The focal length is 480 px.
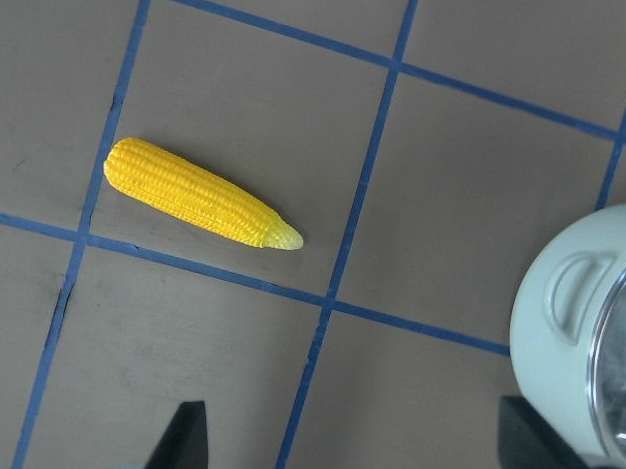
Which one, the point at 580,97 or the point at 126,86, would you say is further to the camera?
the point at 580,97

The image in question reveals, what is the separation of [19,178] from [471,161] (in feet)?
1.40

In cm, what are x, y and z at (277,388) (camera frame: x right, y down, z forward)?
(-3.4, 15.1, 46.5)

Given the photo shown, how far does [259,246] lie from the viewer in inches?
16.93

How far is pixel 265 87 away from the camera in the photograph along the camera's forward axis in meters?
0.45

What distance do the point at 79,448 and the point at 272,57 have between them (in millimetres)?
414

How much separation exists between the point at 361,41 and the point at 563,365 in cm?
33.5

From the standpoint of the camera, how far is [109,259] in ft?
1.47

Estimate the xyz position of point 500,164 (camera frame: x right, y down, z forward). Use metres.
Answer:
(0.186, -0.069, 0.475)

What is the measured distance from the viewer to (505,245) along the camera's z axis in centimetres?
47.9

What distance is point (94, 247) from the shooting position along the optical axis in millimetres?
447

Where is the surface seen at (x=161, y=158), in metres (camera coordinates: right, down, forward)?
(-0.129, -0.065, 0.408)

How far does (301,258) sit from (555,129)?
284 millimetres

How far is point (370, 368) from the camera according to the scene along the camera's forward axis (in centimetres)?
47.2

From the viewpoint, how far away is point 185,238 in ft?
1.49

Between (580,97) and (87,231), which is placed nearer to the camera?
(87,231)

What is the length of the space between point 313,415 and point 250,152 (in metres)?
0.26

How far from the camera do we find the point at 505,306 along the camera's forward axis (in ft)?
1.58

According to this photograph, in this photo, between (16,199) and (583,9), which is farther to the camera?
(583,9)

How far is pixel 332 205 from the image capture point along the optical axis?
0.46 m

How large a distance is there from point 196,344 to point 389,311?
0.623ft
